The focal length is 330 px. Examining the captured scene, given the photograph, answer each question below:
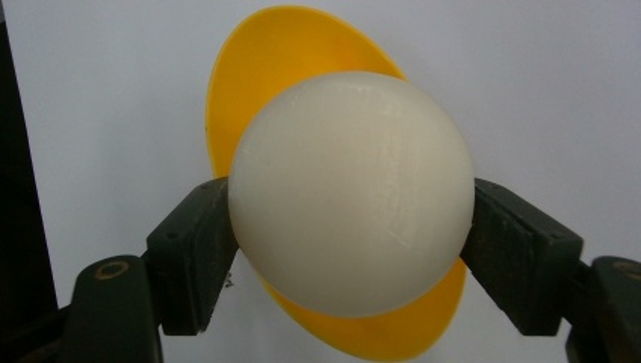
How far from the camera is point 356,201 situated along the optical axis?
0.07m

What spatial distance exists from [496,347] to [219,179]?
143 millimetres

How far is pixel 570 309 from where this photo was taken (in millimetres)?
66

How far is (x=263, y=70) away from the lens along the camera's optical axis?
0.427ft

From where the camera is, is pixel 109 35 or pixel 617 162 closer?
pixel 617 162

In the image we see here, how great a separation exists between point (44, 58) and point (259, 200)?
20.1 cm

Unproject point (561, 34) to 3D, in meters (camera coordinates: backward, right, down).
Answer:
(-0.165, 0.122, -0.075)

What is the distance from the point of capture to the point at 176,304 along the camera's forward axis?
67mm

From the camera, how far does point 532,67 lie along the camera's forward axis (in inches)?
6.48

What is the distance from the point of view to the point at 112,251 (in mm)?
171

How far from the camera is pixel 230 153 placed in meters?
0.12

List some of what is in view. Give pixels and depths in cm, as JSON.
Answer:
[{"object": "yellow dish", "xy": [257, 83], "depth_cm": 13.0}, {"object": "cream-white ball", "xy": [351, 194], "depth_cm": 7.3}]

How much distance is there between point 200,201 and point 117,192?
125 mm

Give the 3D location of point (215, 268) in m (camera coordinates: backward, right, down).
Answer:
(-0.078, -0.025, 0.021)

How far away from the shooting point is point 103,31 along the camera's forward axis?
0.627 feet

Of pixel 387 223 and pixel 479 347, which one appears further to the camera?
pixel 479 347

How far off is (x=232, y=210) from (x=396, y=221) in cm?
4.2
